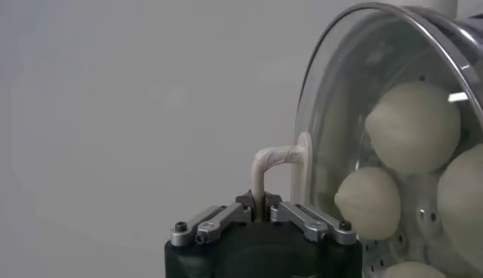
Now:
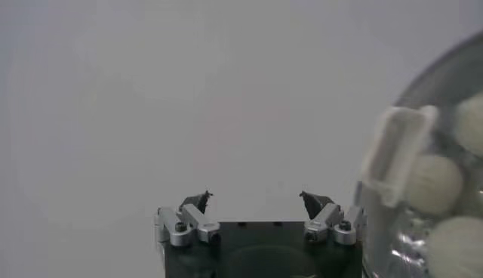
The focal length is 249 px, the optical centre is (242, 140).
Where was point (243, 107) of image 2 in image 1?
[155, 157]
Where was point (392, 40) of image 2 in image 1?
[281, 22]
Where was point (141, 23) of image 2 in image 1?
[1, 109]
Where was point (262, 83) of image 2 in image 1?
[164, 123]
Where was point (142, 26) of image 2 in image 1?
[3, 112]
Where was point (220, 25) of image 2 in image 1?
[92, 78]
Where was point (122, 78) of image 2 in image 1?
[7, 180]
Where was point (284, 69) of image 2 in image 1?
[181, 99]
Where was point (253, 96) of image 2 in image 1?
[160, 141]
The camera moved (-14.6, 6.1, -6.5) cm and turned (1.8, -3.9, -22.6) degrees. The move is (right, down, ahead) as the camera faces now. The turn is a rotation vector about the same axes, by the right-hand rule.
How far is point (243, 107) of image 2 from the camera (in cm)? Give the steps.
In image 1: (155, 157)
Lens distortion: small
With the camera's turn undone = (155, 157) rotated by (-1.8, 3.9, 22.6) degrees = (172, 133)
Parallax in x = 172 - 243 = -71 px
Pixels from centre = 172 - 242 = -70 px
Depth = (focal length * move right - pixels from centre * move ahead) / parallax = (249 * (-14.6) - (-70) * (-6.5)) / (-71) = (-3635.4 - 455) / (-71) = -4090.4 / (-71) = 57.6 cm
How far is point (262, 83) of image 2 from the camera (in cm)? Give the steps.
In image 1: (164, 123)
Lens distortion: small
With the camera's turn undone = (164, 123) rotated by (-1.8, 3.9, 22.6) degrees = (193, 106)
Parallax in x = 193 - 262 = -69 px
Pixels from centre = 193 - 242 = -49 px
Depth = (focal length * move right - pixels from centre * move ahead) / parallax = (249 * (-14.6) - (-49) * (-6.5)) / (-69) = (-3635.4 - 318.5) / (-69) = -3953.9 / (-69) = 57.3 cm
